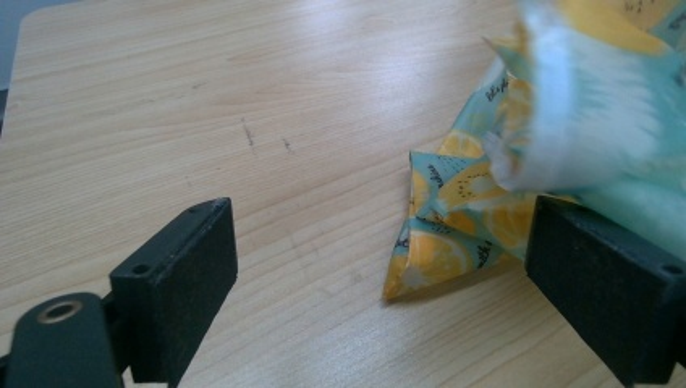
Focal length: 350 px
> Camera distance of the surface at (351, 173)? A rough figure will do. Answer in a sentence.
The depth is 0.21 metres.
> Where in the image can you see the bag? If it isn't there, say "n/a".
(453, 235)
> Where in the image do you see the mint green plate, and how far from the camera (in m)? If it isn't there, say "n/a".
n/a
